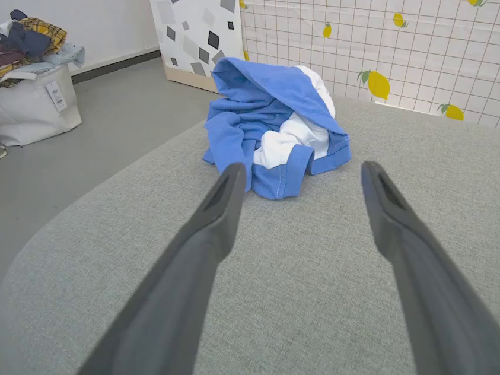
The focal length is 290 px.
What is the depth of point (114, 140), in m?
1.14
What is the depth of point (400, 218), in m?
0.08
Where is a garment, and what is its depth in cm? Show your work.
Location: (267, 141)
Edge pixels: (206, 123), (348, 139)
Size in pixels = sqrt((348 - 206)**2 + (139 - 123)**2) = 143 px
Physical size ~ 16.1 cm
Distance = focal length * physical size / size in pixels = 290 * 16.1 / 143 = 32.7 cm
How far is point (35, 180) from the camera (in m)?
0.95
